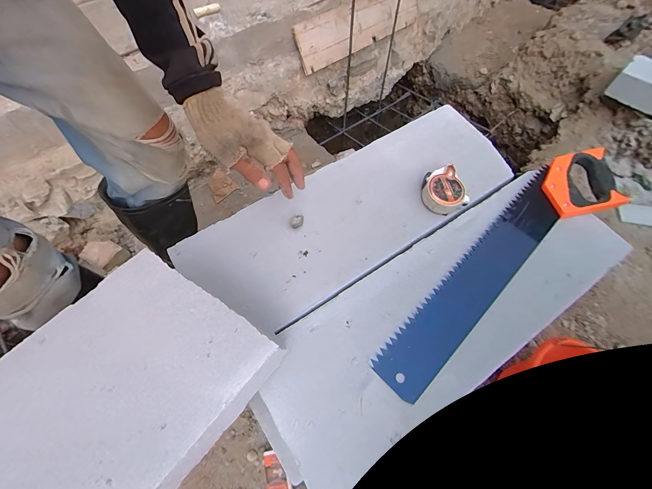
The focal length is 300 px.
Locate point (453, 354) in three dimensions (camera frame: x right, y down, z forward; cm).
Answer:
(17.5, 15.1, 41.1)

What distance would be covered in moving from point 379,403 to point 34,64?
0.570m

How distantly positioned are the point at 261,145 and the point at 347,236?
19.1cm

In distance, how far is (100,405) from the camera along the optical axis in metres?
0.278

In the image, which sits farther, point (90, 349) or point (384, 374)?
point (384, 374)

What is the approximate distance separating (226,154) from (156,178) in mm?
179

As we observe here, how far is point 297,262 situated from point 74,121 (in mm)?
347

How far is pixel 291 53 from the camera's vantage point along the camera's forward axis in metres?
1.357

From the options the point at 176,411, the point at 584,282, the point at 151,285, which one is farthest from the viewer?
the point at 584,282

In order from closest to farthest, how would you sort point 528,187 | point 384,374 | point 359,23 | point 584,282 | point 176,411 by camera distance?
1. point 176,411
2. point 384,374
3. point 584,282
4. point 528,187
5. point 359,23

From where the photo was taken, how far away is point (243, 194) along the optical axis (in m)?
1.357

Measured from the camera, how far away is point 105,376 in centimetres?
28.9

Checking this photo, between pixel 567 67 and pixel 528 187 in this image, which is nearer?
pixel 528 187

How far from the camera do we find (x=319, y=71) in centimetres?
149.7

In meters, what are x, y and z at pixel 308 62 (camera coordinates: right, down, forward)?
(-0.083, -0.843, 1.382)

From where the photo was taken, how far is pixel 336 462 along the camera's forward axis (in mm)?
350

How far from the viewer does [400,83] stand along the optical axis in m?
2.193

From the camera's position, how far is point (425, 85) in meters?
2.062

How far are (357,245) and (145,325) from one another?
301 millimetres

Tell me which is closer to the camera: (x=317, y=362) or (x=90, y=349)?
(x=90, y=349)

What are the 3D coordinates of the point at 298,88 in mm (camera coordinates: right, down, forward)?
(-134, -763, 1461)

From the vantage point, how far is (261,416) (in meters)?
0.459

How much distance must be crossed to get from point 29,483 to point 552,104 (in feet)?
7.713
